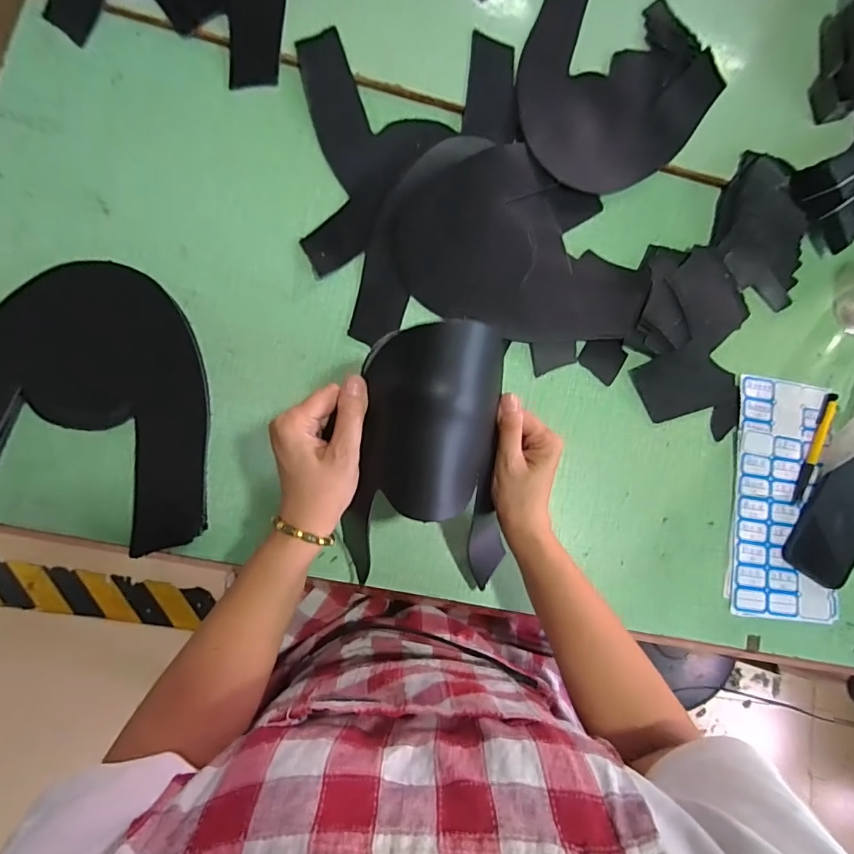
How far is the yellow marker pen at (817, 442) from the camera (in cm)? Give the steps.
Opposite edges: (835, 394), (796, 505)
True size across the line of sight ~ 13.2 cm
Apparent size = sqrt((835 - 796)**2 + (505 - 394)**2) = 118 px
Focal length ~ 500 px
Depth = focal length * true size / apparent size = 500 * 13.2 / 118 = 55.9 cm
